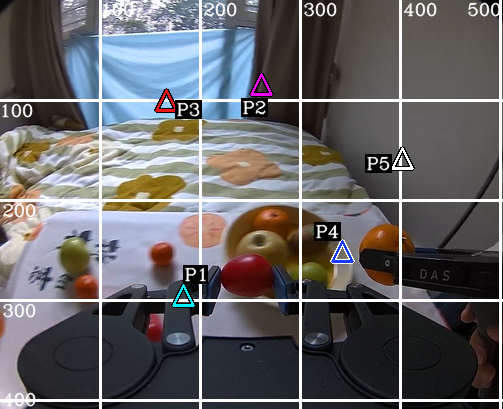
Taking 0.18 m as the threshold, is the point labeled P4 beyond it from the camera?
yes
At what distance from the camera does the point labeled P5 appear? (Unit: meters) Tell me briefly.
Somewhere near 0.813 m.
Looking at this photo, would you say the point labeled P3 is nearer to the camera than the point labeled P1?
no
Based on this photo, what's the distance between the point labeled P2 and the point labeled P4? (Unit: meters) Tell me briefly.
Roughly 1.287 m.
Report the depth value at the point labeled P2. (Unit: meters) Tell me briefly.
I'd say 1.288 m.
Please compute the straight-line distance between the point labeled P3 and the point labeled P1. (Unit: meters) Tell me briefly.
Approximately 1.625 m.
